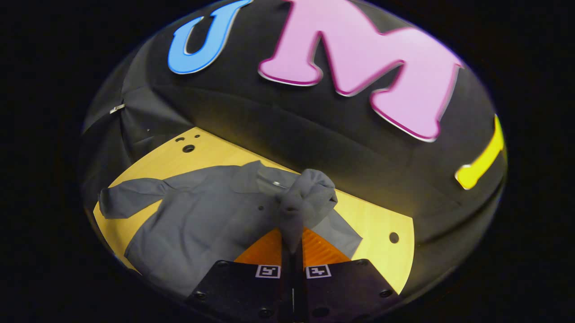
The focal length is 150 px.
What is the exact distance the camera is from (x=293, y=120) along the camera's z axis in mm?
297

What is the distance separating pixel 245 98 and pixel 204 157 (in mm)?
273

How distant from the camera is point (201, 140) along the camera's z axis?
19.77 inches

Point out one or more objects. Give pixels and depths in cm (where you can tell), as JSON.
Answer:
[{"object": "shirt", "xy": [206, 220]}, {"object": "wooden table", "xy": [377, 220], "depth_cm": 35.5}]

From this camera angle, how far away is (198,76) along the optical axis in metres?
0.262

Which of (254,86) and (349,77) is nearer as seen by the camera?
(349,77)

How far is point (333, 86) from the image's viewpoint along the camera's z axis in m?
0.194

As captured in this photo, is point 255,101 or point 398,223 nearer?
point 255,101

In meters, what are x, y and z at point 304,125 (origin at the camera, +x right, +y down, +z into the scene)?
(0.035, -0.095, 0.296)

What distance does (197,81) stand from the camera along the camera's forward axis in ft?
0.925

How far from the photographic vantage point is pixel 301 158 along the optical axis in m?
0.400

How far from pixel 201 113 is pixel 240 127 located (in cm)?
18.9

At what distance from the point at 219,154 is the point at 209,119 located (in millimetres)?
151

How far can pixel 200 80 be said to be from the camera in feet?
0.902

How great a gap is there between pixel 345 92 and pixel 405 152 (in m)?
0.187

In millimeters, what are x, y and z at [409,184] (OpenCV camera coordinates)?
(323, 59, 283)

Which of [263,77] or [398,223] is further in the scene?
[398,223]

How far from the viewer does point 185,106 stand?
1.376ft
